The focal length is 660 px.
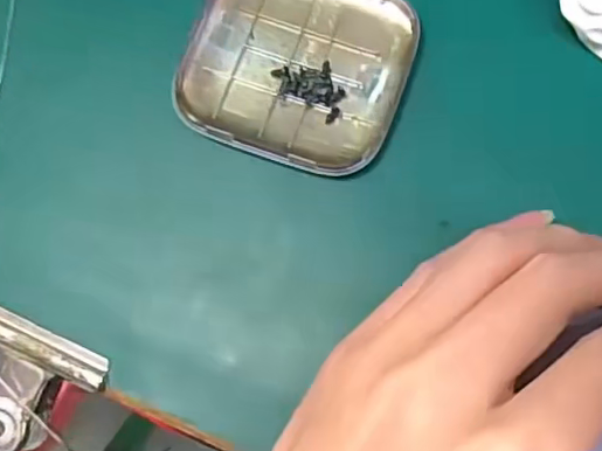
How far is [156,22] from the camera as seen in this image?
0.879 feet

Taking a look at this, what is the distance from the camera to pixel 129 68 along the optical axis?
0.271 metres

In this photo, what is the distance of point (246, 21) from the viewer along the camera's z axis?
0.239 meters

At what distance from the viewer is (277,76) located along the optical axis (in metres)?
0.235

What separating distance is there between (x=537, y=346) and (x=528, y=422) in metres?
0.029

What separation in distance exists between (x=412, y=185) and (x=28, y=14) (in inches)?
6.88

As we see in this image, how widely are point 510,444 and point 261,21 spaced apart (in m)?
0.169

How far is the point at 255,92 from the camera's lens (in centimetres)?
23.5

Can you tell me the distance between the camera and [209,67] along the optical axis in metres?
0.236

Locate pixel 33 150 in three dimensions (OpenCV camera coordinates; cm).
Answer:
(-9.0, -2.5, 25.3)

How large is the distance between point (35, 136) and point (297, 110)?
0.306ft

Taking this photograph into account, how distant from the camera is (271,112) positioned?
232 millimetres

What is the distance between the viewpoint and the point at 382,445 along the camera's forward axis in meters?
0.147

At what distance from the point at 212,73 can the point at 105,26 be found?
4.8 centimetres

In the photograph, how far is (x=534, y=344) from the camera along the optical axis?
15.9 cm

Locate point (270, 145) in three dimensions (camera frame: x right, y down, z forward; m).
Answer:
(-0.008, -0.026, 0.225)

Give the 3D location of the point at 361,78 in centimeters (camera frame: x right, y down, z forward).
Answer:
(2.3, -5.0, 23.0)

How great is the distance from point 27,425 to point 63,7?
0.456 feet
